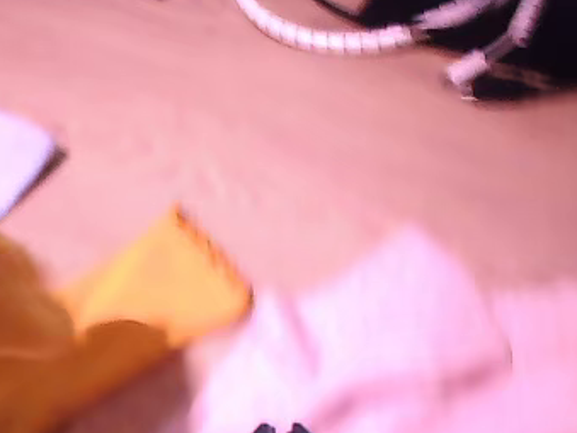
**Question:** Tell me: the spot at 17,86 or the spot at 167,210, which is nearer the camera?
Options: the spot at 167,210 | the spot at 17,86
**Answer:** the spot at 167,210

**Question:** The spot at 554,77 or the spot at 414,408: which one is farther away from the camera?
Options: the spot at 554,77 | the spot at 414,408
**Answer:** the spot at 554,77

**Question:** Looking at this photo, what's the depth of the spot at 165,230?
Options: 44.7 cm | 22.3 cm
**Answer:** 44.7 cm

